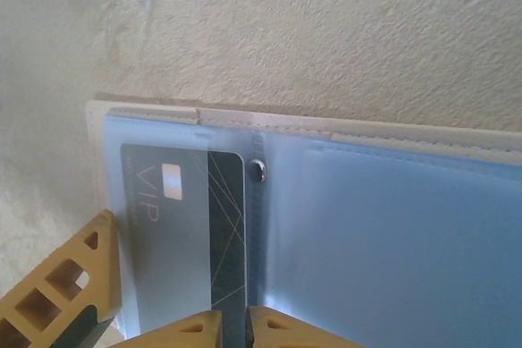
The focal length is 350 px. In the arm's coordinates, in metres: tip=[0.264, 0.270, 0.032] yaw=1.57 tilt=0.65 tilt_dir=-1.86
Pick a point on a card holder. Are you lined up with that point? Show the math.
Card holder: at (379, 253)
Where the gripper would land if it went straight down: (267, 297)
Error right in the picture ≈ 0.030 m
Error up in the picture ≈ 0.022 m
Picture right, in the arm's axes = (cos(yaw), sin(yaw)) = (cos(1.57), sin(1.57)) = (0.001, 1.000)
Picture up, in the arm's axes = (-sin(yaw), cos(yaw)) = (-1.000, 0.001)
Move = error right * picture right + error up * picture up = 0.030 * (0.001, 1.000) + 0.022 * (-1.000, 0.001) = (-0.022, 0.030) m
Target = tip + move = (0.264, 0.270) + (-0.022, 0.030) = (0.242, 0.300) m
Distance to move = sqrt((-0.022)^2 + 0.030^2) = 0.037 m
Lined up (within 0.02 m)? 0.037 >= 0.02, so no
